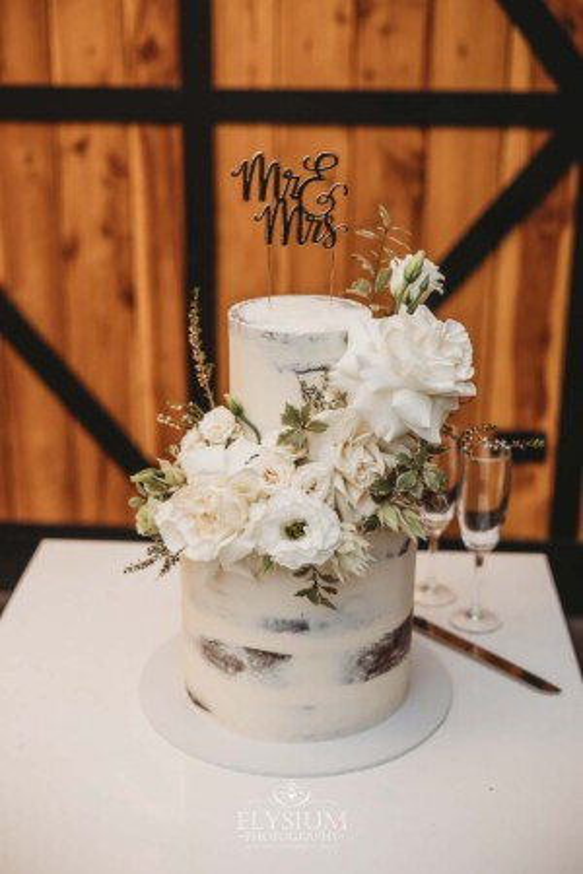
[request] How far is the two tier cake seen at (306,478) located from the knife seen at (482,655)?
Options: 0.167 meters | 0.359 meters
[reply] 0.359 meters
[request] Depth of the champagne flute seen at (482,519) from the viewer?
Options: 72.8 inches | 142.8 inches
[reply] 72.8 inches
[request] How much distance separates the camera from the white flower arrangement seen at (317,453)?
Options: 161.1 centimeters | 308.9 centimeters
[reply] 161.1 centimeters
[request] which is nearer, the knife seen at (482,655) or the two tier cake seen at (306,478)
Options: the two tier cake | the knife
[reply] the two tier cake
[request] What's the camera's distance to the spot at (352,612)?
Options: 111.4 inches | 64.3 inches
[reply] 64.3 inches
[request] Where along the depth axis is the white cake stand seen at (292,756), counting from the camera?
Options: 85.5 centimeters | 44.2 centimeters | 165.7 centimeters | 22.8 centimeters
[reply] 165.7 centimeters
